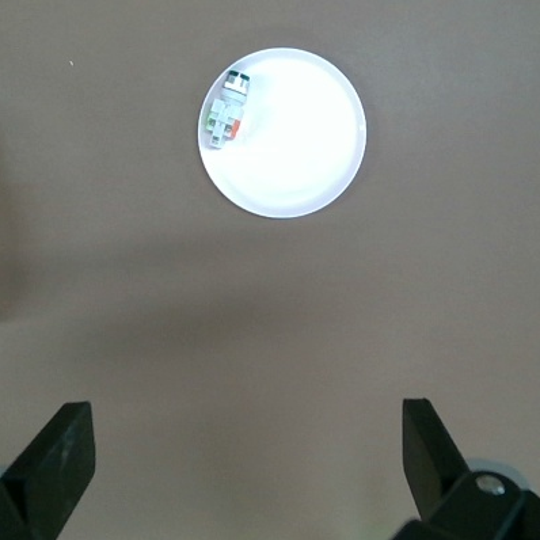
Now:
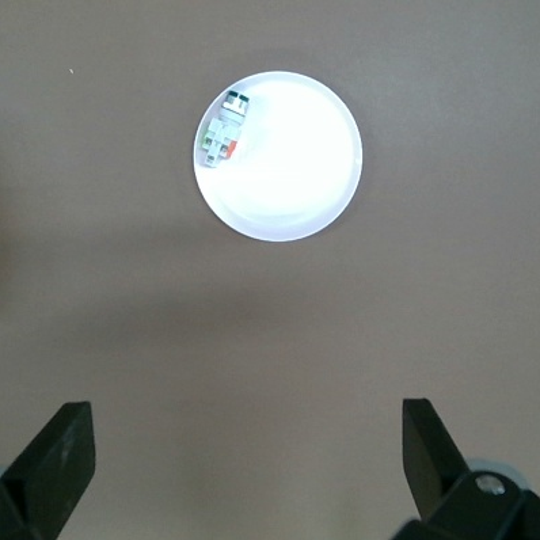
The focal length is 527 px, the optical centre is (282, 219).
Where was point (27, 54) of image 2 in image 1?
[27, 50]
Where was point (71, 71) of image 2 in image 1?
[71, 63]
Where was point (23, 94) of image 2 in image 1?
[25, 89]
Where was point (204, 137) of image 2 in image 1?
[207, 119]
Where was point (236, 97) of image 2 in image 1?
[237, 76]
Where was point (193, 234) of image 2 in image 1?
[203, 216]
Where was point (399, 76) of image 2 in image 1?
[397, 45]
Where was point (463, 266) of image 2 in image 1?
[473, 231]
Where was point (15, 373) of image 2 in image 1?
[37, 367]
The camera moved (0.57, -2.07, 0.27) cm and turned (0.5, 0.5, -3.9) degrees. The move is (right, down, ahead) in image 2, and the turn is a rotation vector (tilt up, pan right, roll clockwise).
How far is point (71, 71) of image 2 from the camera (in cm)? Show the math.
Match in image 1: (71, 63)
Lens distortion: small
Corrected for the turn = (71, 63) rotated by (-0.5, -0.5, 3.9) degrees = (77, 53)
Parallax in y = 53 - 71 = -18 px
Pixels from centre = 53 - 219 = -166 px
Depth = (focal length * move down - pixels from centre * move ahead) / parallax = (527 * (-2.07) - (-166) * 0.27) / (-18) = (-1090.89 - (-44.82)) / (-18) = -1046.07 / (-18) = 58.1 cm
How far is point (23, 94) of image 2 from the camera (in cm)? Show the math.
Match in image 1: (25, 89)
Lens distortion: small
Corrected for the turn = (25, 89) rotated by (-0.5, -0.5, 3.9) degrees = (29, 76)
Parallax in y = 76 - 94 = -18 px
Pixels from centre = 76 - 219 = -143 px
Depth = (focal length * move down - pixels from centre * move ahead) / parallax = (527 * (-2.07) - (-143) * 0.27) / (-18) = (-1090.89 - (-38.61)) / (-18) = -1052.28 / (-18) = 58.5 cm
